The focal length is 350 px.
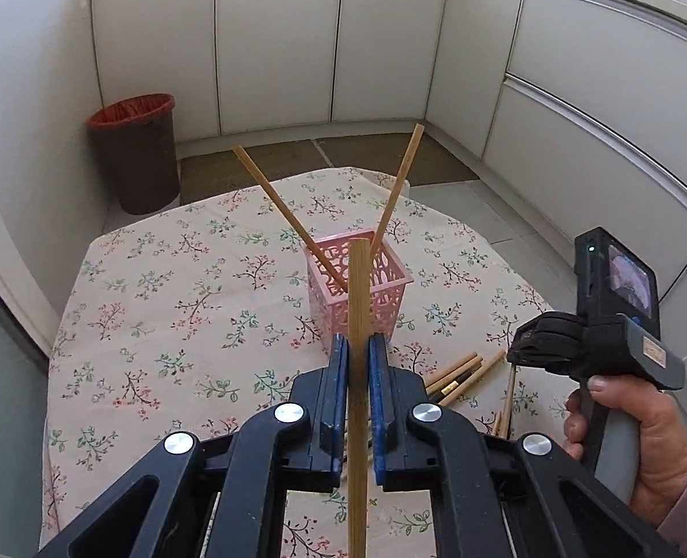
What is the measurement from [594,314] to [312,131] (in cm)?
124.0

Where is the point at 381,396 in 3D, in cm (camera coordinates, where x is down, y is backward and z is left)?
(3.2, -9.1, -1.0)

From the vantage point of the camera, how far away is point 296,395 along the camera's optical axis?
0.306 feet

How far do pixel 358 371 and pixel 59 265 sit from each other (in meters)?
0.759

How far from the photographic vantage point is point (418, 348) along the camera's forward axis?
1.206ft

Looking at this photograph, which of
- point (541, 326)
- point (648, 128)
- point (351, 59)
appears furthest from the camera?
point (351, 59)

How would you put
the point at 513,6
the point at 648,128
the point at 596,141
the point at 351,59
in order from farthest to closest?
the point at 351,59 → the point at 513,6 → the point at 596,141 → the point at 648,128

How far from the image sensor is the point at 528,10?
26.28 inches

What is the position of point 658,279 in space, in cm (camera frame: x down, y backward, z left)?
(1.4, -56.5, -70.9)

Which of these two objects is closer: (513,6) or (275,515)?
(275,515)

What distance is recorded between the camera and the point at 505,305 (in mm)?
413

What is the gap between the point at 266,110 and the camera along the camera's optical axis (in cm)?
110.7

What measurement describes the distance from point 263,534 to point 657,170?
868mm

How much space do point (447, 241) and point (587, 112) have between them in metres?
0.582

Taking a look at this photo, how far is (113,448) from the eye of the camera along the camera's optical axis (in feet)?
0.840

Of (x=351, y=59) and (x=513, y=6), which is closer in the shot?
(x=513, y=6)

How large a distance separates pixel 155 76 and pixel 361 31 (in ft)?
2.295

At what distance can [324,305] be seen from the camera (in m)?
0.300

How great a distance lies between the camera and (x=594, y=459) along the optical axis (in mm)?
142

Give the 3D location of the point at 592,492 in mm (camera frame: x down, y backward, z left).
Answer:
(45, -49, -50)

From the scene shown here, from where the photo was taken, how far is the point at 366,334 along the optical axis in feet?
0.403

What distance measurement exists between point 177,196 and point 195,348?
2.609ft
